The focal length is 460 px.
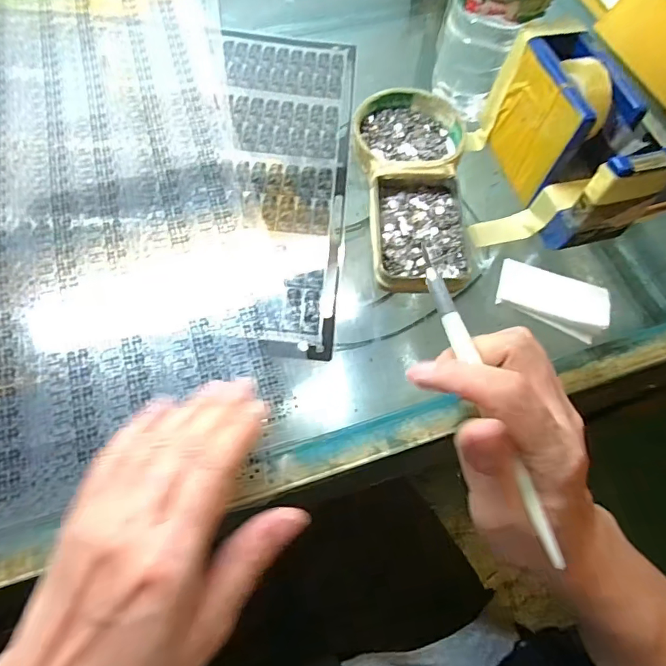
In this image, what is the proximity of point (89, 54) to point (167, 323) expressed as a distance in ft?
0.883

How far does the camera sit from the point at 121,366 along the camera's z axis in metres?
0.267

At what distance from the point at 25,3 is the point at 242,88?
227 millimetres

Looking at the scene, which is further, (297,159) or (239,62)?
(239,62)

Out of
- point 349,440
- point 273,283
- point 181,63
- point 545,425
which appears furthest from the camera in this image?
point 181,63

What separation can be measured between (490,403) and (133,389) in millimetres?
194

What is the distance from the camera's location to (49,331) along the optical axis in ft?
0.891

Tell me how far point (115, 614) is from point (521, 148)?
0.350 m

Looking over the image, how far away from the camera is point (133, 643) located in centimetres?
16.9

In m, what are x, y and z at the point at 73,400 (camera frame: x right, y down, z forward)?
(-0.147, 0.038, 0.259)

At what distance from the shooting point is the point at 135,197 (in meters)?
0.312

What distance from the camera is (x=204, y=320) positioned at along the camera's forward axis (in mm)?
280

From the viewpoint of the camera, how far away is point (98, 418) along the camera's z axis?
25.6 cm

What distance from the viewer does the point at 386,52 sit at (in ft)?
2.113

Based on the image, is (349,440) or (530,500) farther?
(349,440)

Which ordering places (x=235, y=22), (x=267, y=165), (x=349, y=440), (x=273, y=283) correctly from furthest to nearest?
(x=235, y=22) > (x=267, y=165) > (x=273, y=283) > (x=349, y=440)

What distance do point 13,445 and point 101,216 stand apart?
15.1cm

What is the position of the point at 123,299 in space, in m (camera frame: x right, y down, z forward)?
(-0.130, -0.020, 0.282)

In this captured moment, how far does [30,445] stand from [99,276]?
0.105 m

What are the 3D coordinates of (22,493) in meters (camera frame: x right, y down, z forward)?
(-0.162, 0.084, 0.239)

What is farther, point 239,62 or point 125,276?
point 239,62

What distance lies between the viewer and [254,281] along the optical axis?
0.957 ft

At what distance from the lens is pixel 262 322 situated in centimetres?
28.3
